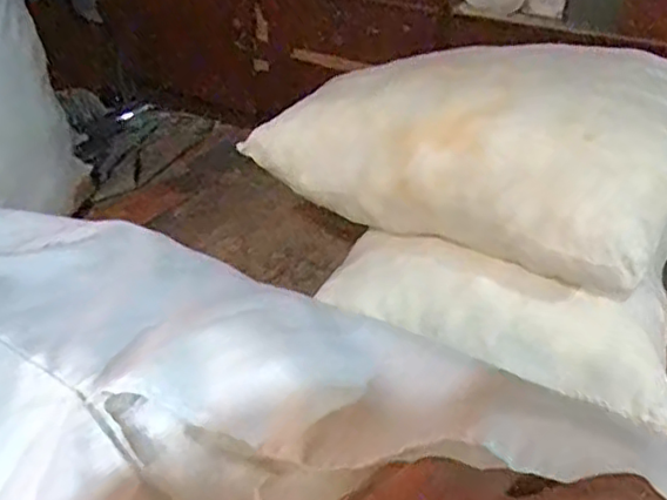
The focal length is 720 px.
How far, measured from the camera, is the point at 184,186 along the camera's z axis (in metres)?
1.655

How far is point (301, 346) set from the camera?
341 mm

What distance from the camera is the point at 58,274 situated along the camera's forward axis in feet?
1.266

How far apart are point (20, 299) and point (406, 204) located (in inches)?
27.73

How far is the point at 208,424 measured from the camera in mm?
308

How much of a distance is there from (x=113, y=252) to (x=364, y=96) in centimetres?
71.2

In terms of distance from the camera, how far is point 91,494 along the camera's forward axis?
279mm

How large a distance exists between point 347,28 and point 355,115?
73.8cm

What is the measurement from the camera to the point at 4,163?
132.4 centimetres

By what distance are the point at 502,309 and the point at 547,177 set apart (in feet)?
0.599

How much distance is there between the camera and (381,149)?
104.0 centimetres

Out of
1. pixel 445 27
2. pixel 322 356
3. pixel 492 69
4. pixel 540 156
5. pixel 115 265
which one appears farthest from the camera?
pixel 445 27

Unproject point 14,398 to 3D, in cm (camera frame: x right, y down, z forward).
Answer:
(-13.6, 6.4, 31.6)

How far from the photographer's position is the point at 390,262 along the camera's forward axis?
3.335ft

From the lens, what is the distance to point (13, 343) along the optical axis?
1.093ft

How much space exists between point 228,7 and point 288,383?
1.669m

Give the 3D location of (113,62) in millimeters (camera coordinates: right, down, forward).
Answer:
(-568, -484, 1894)

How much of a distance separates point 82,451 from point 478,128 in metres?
0.799

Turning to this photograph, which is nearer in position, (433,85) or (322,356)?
(322,356)

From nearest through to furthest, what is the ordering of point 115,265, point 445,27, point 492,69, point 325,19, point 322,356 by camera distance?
1. point 322,356
2. point 115,265
3. point 492,69
4. point 445,27
5. point 325,19

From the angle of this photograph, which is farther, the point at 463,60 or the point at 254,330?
the point at 463,60

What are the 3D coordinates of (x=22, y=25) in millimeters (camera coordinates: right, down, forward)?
(-645, -468, 1533)

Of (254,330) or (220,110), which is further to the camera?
(220,110)
